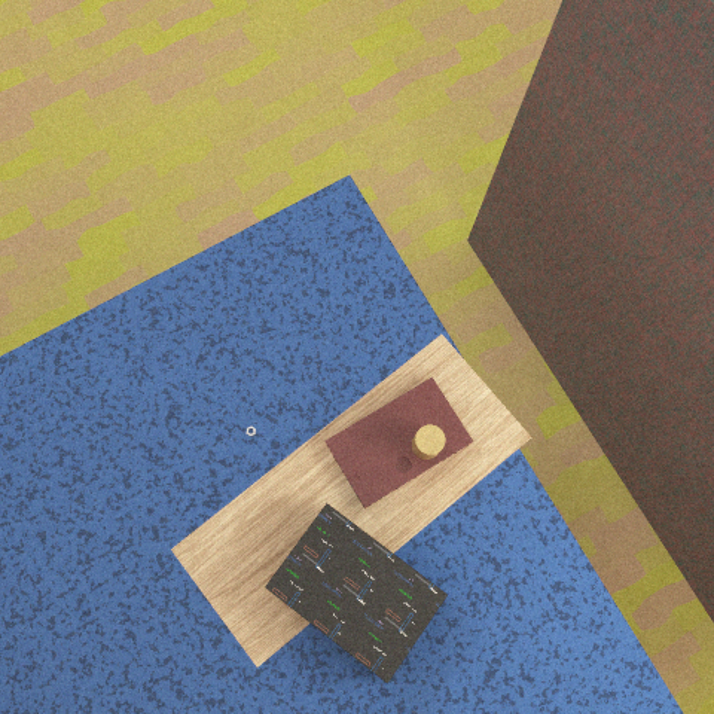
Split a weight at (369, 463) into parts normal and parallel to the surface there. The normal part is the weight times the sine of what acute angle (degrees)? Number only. 90
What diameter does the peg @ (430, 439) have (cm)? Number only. 4
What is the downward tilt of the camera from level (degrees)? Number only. 76
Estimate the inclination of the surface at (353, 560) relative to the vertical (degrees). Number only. 90
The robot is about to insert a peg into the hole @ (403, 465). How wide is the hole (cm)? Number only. 2
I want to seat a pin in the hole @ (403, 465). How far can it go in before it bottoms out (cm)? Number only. 1
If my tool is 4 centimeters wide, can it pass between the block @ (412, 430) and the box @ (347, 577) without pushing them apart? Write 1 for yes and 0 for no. 0
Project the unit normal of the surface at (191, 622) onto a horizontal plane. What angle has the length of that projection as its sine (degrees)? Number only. 0
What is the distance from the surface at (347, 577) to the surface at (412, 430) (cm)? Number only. 23
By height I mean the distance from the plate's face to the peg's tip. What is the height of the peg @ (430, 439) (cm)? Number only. 6
